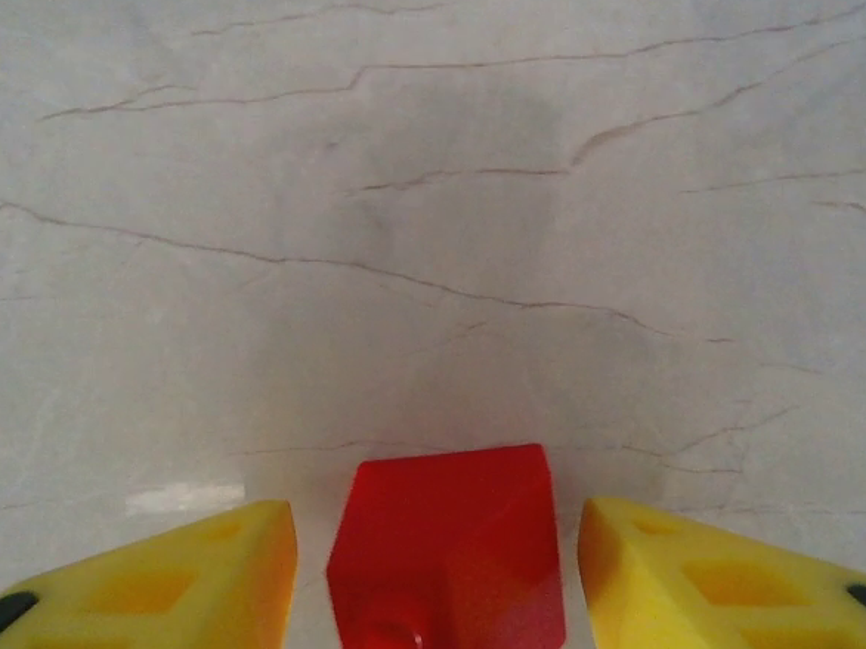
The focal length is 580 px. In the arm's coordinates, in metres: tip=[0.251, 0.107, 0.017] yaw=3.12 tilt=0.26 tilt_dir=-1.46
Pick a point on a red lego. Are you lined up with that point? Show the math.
Red lego: pixel (448, 546)
Spot straight below the gripper: (435, 530)
Offset right in the image ≈ 0.003 m
Offset up in the image ≈ 0.010 m (as if seen from straight overhead; perspective puts the point's pixel below the landing spot)
Image right, in the arm's axes = (cos(yaw), sin(yaw)) = (cos(3.12), sin(3.12)) = (-1.000, 0.022)
Image up, in the arm's axes = (-sin(yaw), cos(yaw)) = (-0.022, -1.000)
Move = offset right × image right + offset up × image up = 0.003 × (-1.000, 0.022) + 0.010 × (-0.022, -1.000) = (-0.003, -0.010) m
Goal = tip + move = (0.251, 0.107) + (-0.003, -0.010) = (0.248, 0.097) m
Distance to move = √((-0.003)² + (-0.010)²) = 0.010 m
Lined up (within 0.02 m)? 0.010 < 0.02, so yes
